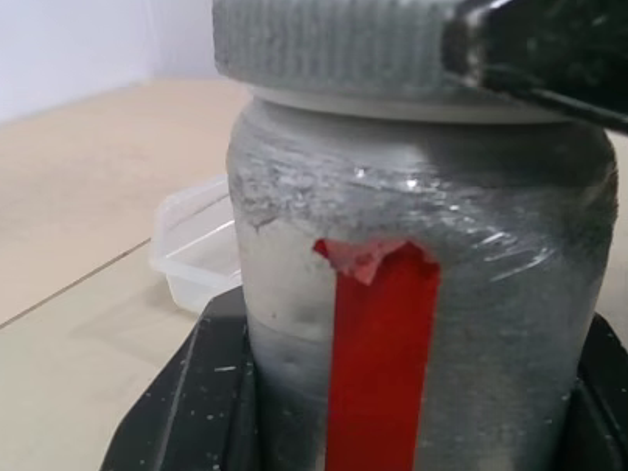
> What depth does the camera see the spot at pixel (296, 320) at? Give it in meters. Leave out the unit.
0.063
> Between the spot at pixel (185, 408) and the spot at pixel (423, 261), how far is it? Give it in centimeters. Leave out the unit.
3.0
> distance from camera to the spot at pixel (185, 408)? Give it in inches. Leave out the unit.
2.5
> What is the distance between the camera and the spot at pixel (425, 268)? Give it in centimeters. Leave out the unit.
5.5
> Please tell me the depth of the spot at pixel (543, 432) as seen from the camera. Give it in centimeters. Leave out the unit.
6.6
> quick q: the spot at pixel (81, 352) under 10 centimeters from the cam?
no
